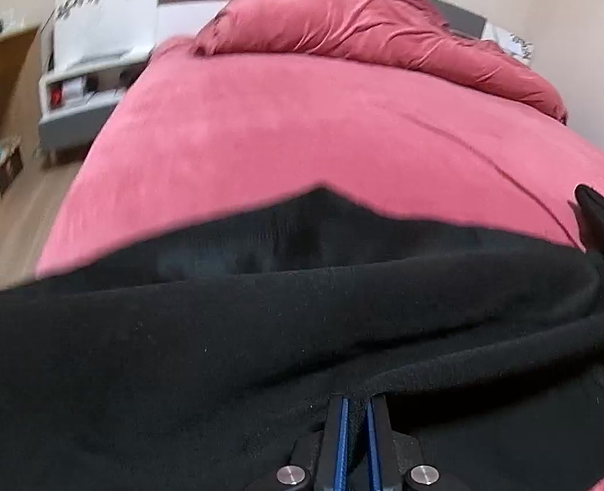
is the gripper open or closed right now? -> The gripper looks closed or almost closed, with its jaws close together on the fabric.
Give the depth of the pink bed located at 341,149 relative to the camera. (in centimeters) A rough figure will do. Number only. -> 44
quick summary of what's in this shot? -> A gripper with its jaws on a piece of black fabric at the near end of a bed with pink bedding, with a white and grey bedside unit in the background on the left.
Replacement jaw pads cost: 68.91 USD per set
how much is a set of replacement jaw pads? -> A set of replacement jaw pads costs 68.91 USD.
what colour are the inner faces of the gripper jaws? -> The inner faces of the jaws are blue.
Depth-wise, point 177,319 or point 306,41: which comes first? -> point 177,319
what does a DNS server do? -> It translates domain names into IP addresses so computers can find each other on a network.
